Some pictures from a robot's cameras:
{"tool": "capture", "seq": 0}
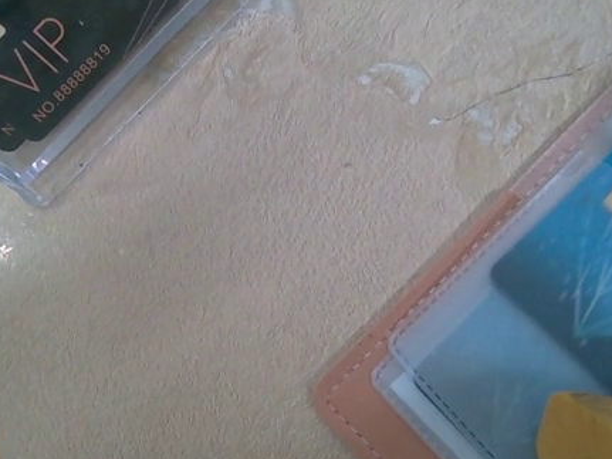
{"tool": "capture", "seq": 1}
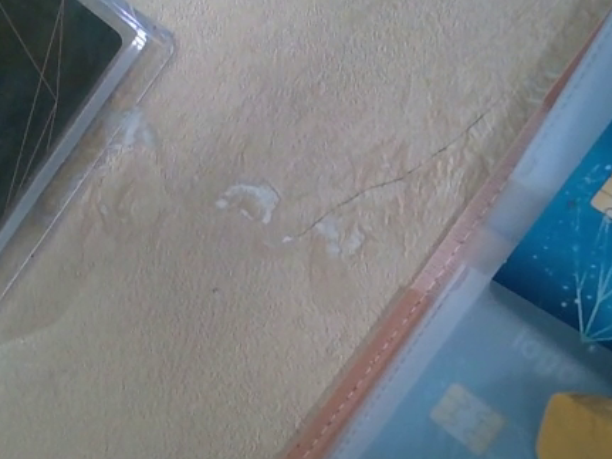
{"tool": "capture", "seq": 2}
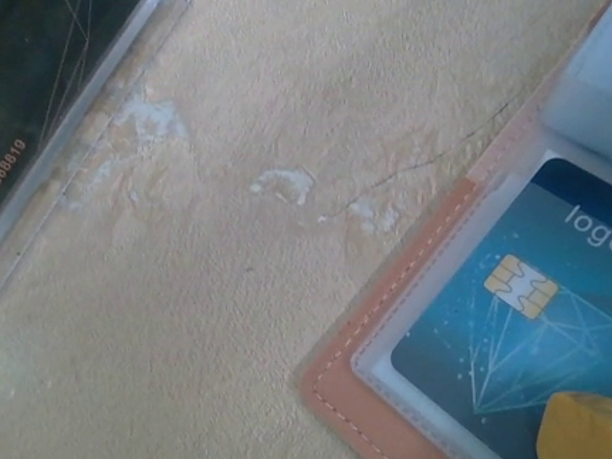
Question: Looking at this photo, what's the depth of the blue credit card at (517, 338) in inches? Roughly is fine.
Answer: approximately 4 inches

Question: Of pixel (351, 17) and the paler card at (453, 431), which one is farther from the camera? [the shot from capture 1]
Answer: pixel (351, 17)

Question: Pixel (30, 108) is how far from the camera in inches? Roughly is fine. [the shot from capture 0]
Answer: approximately 5 inches

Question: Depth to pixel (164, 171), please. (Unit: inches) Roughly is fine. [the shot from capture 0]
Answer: approximately 5 inches

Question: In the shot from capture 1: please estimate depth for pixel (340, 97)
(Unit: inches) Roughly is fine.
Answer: approximately 5 inches

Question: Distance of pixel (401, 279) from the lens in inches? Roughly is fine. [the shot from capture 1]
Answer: approximately 5 inches

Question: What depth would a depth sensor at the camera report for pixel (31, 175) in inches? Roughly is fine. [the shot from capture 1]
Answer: approximately 5 inches

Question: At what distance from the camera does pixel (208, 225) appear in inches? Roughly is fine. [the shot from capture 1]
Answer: approximately 5 inches

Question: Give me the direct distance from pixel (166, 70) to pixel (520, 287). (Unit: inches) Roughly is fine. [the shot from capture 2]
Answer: approximately 4 inches

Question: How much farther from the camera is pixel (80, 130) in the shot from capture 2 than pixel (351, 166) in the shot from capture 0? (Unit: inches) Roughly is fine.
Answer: 1 inch

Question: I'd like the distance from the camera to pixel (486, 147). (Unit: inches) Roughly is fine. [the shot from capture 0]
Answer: approximately 5 inches

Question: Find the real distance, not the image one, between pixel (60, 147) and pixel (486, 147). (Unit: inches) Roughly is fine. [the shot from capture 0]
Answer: approximately 4 inches

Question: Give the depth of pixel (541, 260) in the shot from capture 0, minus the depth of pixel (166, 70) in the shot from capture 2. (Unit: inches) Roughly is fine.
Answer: -2 inches

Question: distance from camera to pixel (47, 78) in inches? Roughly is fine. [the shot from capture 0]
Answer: approximately 5 inches

